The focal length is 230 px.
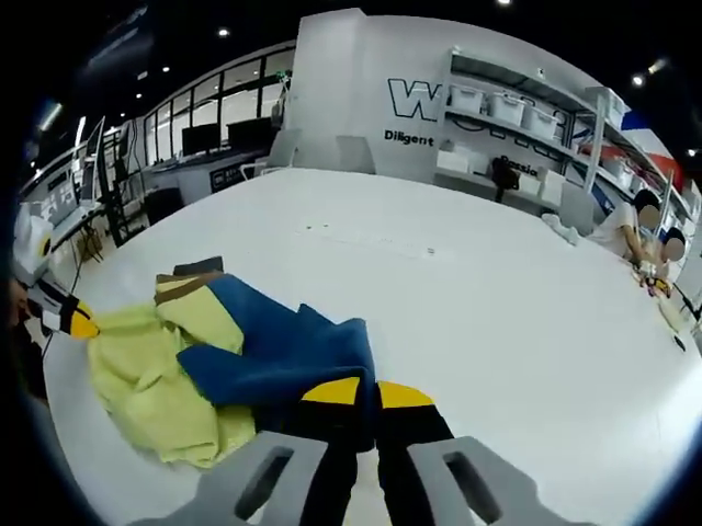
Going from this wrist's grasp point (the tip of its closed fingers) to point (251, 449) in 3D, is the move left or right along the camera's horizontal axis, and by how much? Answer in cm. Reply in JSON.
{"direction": "left", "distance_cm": 4.5}

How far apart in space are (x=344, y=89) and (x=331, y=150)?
2.434 ft

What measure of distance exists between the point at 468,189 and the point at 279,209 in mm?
2095

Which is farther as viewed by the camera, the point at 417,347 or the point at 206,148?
the point at 206,148

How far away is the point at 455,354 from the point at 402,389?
144 mm

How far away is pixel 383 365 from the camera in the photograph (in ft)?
0.659

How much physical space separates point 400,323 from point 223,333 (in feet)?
0.590

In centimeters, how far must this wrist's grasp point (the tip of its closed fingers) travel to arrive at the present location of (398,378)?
7.5

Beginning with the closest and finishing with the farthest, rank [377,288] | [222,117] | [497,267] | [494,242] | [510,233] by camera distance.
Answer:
[377,288]
[497,267]
[494,242]
[510,233]
[222,117]

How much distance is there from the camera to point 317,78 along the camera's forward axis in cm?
177.4

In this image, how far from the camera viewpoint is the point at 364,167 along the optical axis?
5.965ft

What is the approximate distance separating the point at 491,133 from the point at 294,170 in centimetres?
215.4

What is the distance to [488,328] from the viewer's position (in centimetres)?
24.5

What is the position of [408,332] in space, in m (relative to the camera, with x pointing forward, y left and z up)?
(0.235, -0.047, -0.061)

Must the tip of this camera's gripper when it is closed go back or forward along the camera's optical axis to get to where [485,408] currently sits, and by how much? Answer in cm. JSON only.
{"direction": "forward", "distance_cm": 3.4}

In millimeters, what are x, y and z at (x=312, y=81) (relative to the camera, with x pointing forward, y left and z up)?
(1790, 557, 2074)

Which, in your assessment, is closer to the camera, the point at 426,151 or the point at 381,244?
the point at 381,244

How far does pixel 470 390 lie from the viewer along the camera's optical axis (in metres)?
0.178

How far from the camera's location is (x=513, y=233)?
528 millimetres

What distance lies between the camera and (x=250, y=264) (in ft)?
1.030

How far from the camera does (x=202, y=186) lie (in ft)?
5.317

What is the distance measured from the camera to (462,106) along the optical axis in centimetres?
140.3

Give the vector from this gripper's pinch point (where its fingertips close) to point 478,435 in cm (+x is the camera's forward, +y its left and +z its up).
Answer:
(1.2, -8.4, -7.9)

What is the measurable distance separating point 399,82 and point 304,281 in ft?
8.535

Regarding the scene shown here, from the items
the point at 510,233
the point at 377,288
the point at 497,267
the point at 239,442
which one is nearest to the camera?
the point at 239,442

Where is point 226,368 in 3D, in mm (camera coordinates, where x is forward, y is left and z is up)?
(136, 99, -68)

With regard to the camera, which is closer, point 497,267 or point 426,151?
point 497,267
